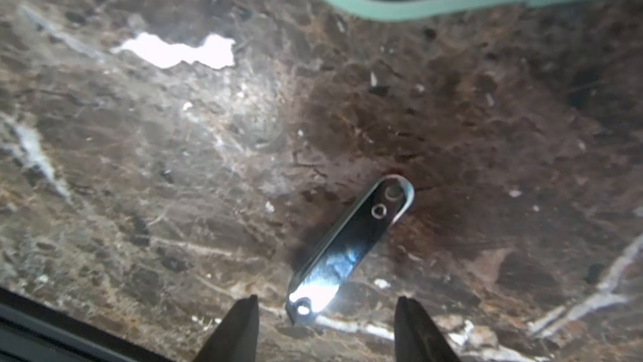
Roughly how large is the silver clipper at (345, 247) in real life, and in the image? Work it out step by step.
Physical size: about 5.9 cm
Endpoints: (289, 315), (403, 177)
Size in the image = sqrt((403 - 289)^2 + (315 - 177)^2) = 179 px
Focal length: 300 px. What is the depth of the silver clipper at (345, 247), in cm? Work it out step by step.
Depth = focal length * physical size / size in the image = 300 * 5.9 / 179 = 9.9 cm
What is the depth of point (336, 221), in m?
0.098
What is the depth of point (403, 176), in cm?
9.0
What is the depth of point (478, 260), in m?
0.100
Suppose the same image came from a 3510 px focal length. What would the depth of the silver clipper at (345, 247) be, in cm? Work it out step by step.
Depth = focal length * physical size / size in the image = 3510 * 5.9 / 179 = 115.7 cm
